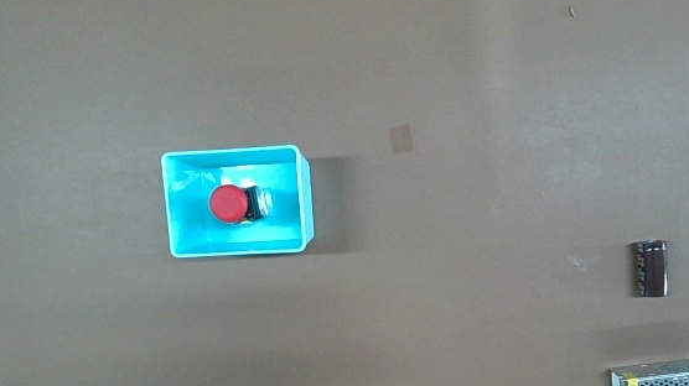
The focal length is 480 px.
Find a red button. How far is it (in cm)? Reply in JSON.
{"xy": [228, 199], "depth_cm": 48.4}
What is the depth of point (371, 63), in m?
0.54
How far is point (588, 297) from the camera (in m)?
0.55
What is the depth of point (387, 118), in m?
0.54
